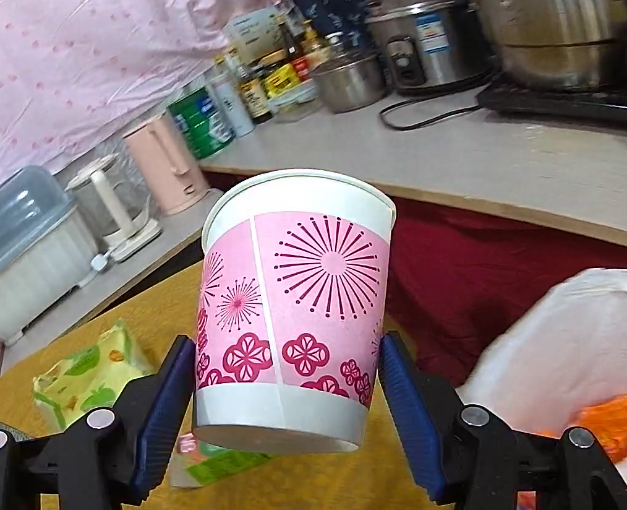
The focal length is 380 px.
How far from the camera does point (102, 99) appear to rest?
87.9 cm

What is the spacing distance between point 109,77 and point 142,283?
605 mm

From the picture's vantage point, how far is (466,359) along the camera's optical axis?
79.5 cm

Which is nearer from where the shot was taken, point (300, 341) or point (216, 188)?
point (300, 341)

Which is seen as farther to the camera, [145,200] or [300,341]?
[145,200]

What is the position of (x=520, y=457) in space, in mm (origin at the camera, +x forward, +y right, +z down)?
(68, 47, 45)

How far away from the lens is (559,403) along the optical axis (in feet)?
0.993

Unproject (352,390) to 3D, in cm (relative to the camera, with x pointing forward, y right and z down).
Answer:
(10.2, 1.1, 3.8)

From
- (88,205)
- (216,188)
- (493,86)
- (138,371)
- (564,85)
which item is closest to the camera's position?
(138,371)

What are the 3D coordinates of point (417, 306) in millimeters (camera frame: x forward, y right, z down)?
(802, 225, 110)

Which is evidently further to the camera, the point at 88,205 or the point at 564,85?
the point at 88,205

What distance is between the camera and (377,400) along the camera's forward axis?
0.921ft

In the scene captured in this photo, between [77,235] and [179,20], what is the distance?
0.715 metres

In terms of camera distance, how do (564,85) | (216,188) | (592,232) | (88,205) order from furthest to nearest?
(216,188) > (88,205) > (564,85) > (592,232)

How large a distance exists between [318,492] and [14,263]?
30.93 inches

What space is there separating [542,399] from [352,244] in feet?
1.001

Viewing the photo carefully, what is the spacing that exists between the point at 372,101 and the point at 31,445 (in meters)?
0.877

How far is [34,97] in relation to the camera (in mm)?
744

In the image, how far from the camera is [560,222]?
31.3cm

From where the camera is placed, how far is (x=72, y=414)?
1.138 ft

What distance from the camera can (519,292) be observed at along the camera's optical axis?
542 millimetres

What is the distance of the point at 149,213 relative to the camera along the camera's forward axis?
2.966ft

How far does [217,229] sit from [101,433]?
3.01 inches
